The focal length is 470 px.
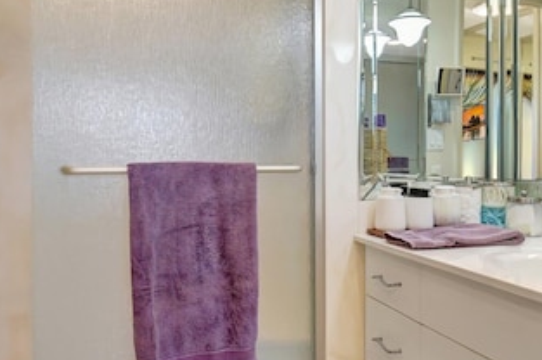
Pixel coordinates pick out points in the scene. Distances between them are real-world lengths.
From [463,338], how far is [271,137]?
2.50ft

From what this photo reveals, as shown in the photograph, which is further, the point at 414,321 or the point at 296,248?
the point at 296,248

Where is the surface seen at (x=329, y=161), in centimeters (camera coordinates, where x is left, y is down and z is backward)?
(-19, -6, -149)

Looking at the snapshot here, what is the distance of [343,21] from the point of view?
4.90ft

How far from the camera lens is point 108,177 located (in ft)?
4.24

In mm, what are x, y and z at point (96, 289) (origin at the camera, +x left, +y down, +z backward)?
(470, 296, -1307)

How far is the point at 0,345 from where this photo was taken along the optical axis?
79.6 inches

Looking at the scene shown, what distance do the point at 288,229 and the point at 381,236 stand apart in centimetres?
29

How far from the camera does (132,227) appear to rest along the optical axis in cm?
126

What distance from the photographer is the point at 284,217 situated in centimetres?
148

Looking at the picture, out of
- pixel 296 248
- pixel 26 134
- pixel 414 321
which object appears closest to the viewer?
pixel 414 321

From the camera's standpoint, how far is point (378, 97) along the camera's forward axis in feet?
5.38

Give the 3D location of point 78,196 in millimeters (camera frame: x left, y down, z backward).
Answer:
(509, 42, -1280)

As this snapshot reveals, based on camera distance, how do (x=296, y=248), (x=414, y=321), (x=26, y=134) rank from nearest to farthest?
(x=414, y=321)
(x=296, y=248)
(x=26, y=134)

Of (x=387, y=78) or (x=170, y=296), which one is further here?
(x=387, y=78)

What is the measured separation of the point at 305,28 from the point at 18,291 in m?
1.60

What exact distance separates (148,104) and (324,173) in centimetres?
57

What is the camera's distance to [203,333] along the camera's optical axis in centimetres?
131

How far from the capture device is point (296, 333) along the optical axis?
1513mm

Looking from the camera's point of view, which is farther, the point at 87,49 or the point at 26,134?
the point at 26,134

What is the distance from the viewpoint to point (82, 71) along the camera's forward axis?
1.26m

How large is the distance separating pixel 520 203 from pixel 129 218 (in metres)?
1.18

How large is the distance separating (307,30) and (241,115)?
0.35m
